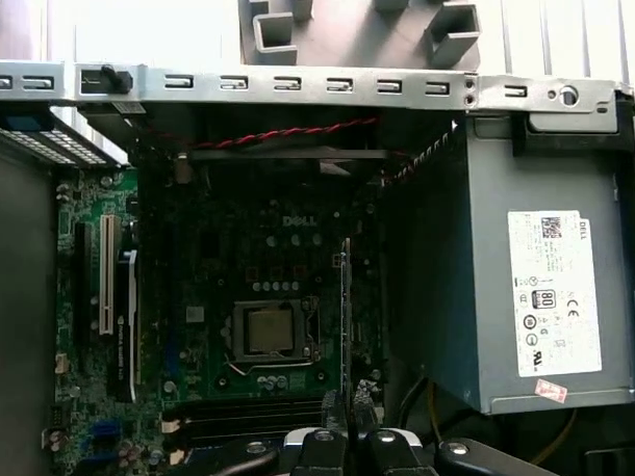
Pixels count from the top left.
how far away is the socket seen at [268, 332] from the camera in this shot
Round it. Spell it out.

Twelve inches

